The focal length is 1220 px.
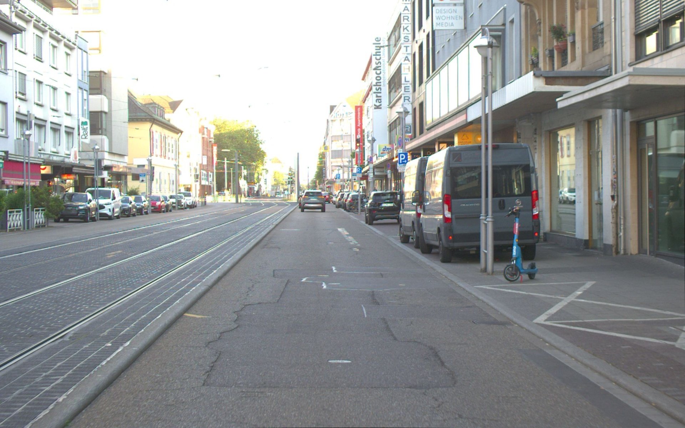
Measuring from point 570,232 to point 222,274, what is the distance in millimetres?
14533

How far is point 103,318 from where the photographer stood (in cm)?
1383

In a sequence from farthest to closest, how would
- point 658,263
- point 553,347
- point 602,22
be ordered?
point 602,22 → point 658,263 → point 553,347

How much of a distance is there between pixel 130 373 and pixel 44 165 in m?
57.1

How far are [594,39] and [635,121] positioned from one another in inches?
166

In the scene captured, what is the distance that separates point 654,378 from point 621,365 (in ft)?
3.30

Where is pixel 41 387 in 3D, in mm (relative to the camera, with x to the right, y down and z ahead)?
(-2207, 1305, 9020)

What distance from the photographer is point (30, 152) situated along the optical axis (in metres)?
67.8

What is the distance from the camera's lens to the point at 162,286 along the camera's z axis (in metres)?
18.7

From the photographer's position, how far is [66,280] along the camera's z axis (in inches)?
783

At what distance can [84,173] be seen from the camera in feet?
260

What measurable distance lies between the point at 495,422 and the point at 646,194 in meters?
18.2

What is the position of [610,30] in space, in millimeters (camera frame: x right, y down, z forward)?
(6415, -4238, 29049)

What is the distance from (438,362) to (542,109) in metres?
23.1

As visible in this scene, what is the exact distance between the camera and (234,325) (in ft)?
45.1

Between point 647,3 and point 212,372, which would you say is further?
point 647,3

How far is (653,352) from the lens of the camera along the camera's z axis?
37.8ft

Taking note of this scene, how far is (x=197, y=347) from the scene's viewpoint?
11937 millimetres

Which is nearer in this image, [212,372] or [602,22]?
[212,372]

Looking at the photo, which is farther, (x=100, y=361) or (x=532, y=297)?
(x=532, y=297)

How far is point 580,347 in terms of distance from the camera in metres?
12.2

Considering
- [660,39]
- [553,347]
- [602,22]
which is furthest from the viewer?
[602,22]

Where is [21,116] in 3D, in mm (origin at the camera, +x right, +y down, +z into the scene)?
(-17343, -5046, 66605)
